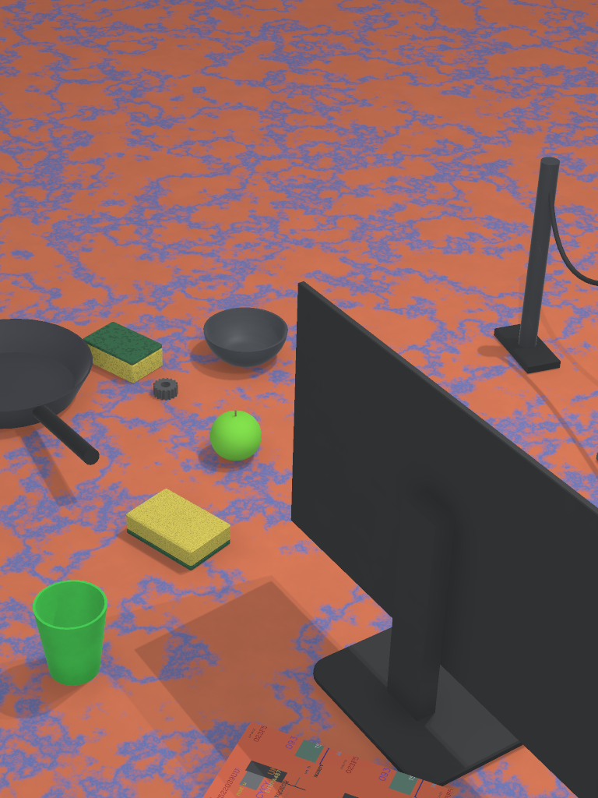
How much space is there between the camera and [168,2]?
139.25 inches

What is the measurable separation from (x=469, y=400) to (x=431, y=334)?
0.596 feet

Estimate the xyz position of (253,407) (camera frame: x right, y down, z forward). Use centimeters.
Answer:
(-6.4, 1.3, 222.2)

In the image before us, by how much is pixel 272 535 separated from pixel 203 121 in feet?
4.099

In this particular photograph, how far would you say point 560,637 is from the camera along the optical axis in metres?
1.487

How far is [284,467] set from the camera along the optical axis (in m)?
2.109

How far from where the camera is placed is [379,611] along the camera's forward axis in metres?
1.877

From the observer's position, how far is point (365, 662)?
1.790m

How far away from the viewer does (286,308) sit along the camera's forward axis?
2.449 meters

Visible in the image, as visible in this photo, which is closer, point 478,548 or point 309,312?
point 478,548

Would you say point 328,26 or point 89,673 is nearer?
point 89,673

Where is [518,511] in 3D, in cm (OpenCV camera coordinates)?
(20.5, 10.5, 148.4)

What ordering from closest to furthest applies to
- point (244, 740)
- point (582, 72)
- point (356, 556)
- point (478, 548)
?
point (478, 548)
point (244, 740)
point (356, 556)
point (582, 72)

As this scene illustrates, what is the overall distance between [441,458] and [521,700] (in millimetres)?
255

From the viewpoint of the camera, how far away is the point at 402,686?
1.719m

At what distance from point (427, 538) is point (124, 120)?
1.642m

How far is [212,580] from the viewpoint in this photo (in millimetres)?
1916

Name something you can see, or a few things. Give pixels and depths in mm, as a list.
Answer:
- sponge (124, 351): 2265 mm
- monitor (444, 565): 1606 mm
